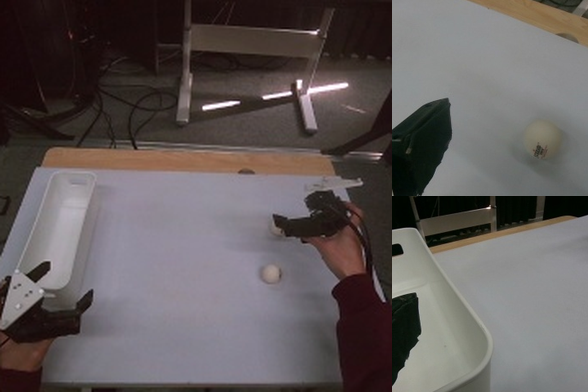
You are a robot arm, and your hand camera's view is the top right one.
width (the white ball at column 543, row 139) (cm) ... 4
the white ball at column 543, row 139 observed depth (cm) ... 18
